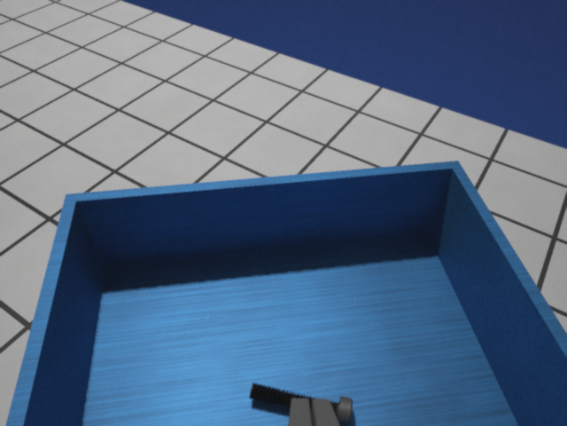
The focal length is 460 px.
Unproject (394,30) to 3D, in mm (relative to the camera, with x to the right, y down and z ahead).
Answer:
(565, -925, 2314)

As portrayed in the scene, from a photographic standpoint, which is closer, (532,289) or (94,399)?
(532,289)

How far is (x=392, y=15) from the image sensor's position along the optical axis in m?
2.437

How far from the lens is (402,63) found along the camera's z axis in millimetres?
2084

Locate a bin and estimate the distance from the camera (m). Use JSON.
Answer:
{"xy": [291, 306], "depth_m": 0.259}

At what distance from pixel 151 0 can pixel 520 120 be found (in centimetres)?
199.2

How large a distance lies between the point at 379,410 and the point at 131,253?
161 millimetres

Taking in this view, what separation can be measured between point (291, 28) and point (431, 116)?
2.096 meters

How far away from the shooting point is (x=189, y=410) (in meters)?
0.218

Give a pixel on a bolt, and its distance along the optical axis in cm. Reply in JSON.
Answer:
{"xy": [285, 399], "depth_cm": 21.4}

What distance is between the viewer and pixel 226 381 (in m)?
0.228

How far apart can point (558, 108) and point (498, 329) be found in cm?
197.4

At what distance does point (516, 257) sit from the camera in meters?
0.213

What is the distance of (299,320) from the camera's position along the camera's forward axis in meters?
0.252

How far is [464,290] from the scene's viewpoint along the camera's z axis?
255 mm

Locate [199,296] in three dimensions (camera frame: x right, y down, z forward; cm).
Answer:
(-4.8, 4.8, 26.2)

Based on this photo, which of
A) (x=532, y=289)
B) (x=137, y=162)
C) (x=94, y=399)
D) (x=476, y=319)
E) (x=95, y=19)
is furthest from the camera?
(x=95, y=19)

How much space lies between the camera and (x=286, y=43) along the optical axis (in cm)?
220.3

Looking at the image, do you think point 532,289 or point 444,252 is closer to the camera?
point 532,289
